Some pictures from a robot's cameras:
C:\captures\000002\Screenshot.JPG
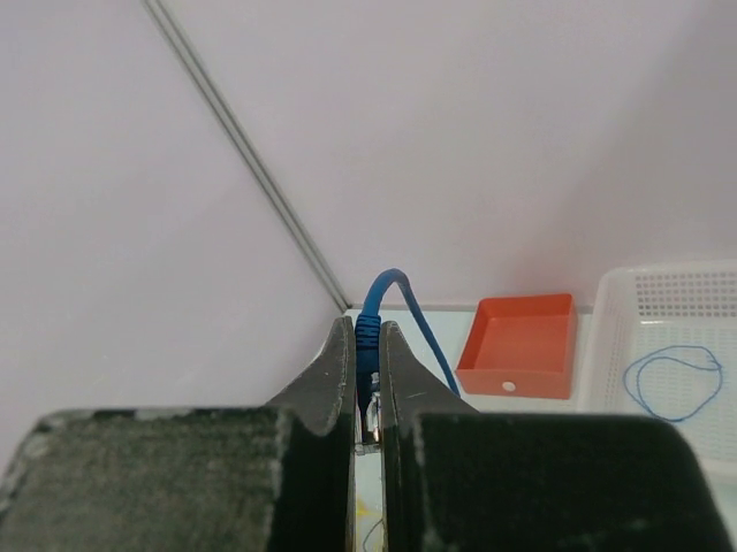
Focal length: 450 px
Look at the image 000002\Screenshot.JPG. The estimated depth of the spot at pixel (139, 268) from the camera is 833 mm.
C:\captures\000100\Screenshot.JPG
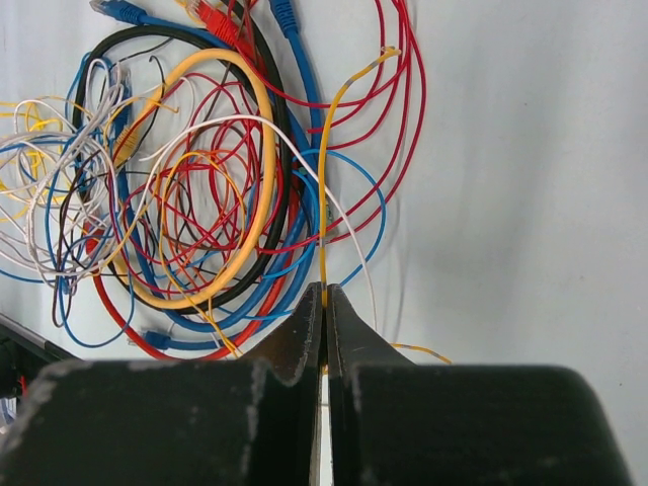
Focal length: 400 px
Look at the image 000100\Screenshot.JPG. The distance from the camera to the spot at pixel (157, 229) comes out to 295 mm.
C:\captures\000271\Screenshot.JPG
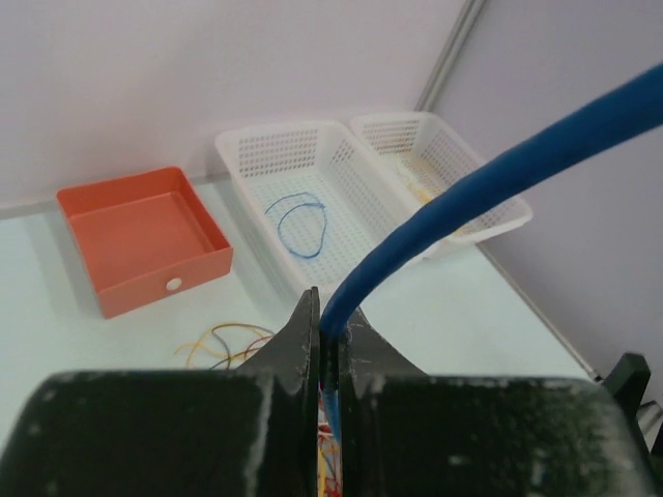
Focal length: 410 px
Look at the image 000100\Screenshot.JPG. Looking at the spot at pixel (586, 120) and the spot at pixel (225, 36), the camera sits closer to the spot at pixel (586, 120).
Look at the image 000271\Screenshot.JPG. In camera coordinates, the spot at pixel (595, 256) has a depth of 728 mm.
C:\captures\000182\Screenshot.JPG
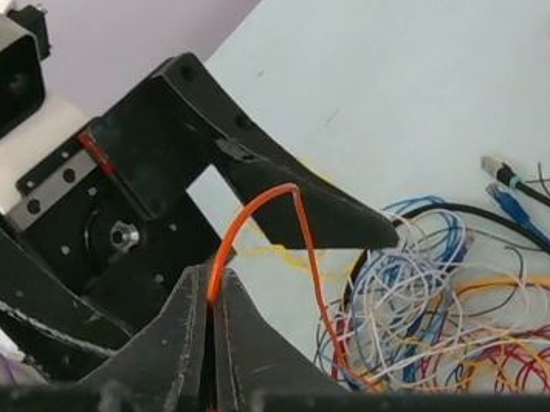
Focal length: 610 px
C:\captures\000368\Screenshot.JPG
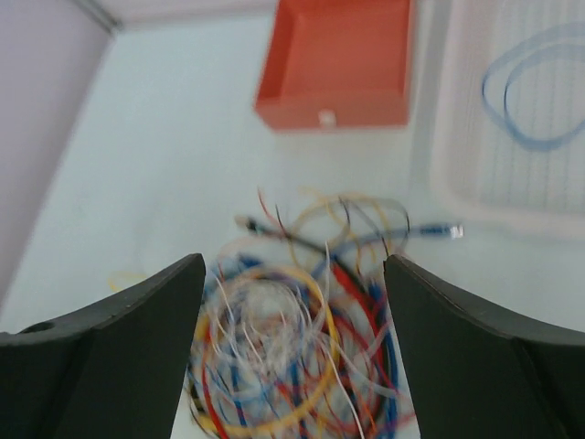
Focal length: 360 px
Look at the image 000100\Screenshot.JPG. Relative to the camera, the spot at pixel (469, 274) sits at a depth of 190 mm.
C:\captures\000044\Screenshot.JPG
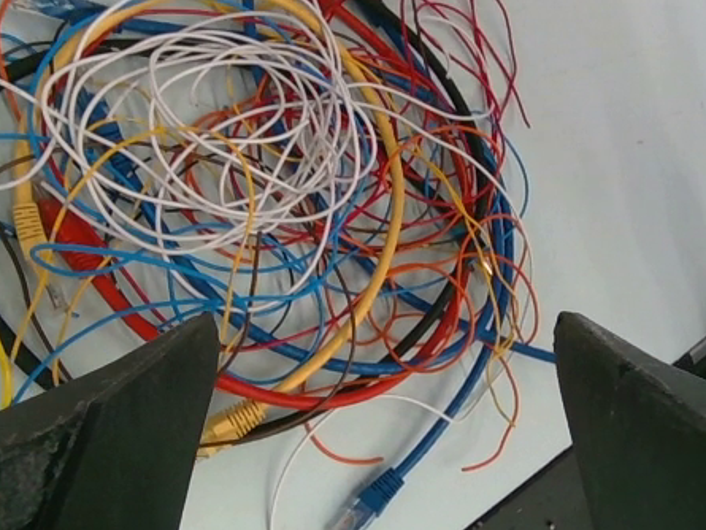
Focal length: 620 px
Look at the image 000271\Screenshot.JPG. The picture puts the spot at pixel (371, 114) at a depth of 851 mm.
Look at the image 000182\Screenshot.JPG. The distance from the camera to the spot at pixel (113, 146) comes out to 250 mm.
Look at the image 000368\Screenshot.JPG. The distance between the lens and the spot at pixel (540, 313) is 328 mm.
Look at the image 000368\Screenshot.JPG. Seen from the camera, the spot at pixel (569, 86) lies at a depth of 370 mm.
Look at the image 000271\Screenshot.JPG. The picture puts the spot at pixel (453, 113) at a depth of 901 mm.
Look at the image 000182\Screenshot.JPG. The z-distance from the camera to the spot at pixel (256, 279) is 631 mm.
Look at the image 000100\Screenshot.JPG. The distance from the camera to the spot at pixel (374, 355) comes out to 80 mm.
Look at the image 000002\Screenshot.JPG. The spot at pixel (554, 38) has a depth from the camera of 604 mm.
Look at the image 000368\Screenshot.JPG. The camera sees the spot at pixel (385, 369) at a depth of 352 mm.
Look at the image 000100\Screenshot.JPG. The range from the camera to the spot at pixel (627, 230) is 157 mm.
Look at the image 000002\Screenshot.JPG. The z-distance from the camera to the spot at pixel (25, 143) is 697 mm.
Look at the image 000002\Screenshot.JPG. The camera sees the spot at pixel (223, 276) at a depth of 974 mm.
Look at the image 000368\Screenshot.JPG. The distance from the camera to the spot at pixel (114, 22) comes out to 725 mm.
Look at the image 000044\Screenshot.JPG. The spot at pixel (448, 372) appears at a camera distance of 343 mm.
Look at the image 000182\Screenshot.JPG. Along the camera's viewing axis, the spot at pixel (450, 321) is 522 mm out.
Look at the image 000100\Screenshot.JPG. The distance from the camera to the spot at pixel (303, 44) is 226 mm.
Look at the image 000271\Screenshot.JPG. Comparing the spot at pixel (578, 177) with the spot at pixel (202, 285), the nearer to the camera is the spot at pixel (202, 285).
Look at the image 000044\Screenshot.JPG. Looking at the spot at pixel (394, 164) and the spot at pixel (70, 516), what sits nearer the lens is the spot at pixel (70, 516).
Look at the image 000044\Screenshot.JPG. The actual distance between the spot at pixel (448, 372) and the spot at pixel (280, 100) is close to 170 mm.
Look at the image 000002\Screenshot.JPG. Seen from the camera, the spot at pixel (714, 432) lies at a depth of 595 mm.
